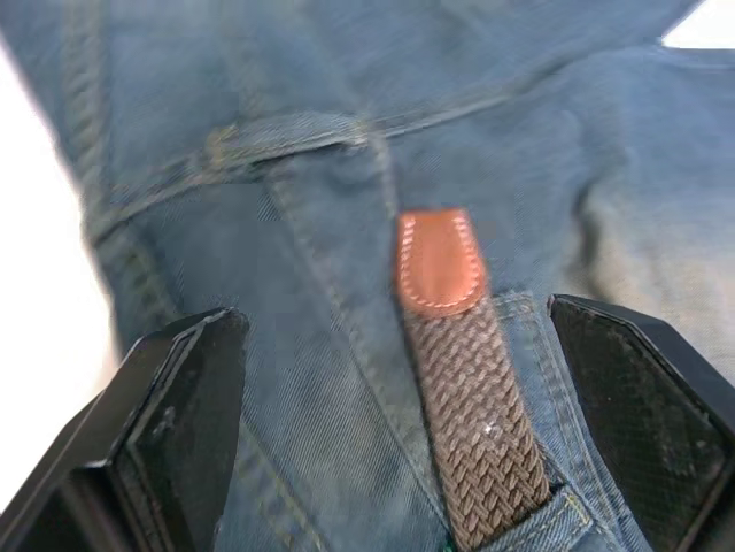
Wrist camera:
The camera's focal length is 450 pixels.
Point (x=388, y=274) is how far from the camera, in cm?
Estimated at 18.0cm.
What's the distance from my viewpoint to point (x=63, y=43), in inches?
Somewhere near 7.2in.
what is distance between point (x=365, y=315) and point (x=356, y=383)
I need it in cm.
It's about 2.6cm.
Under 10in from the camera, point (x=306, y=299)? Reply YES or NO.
YES
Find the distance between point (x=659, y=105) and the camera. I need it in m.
About 0.246m.
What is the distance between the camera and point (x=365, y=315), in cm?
It's about 17.4cm away.
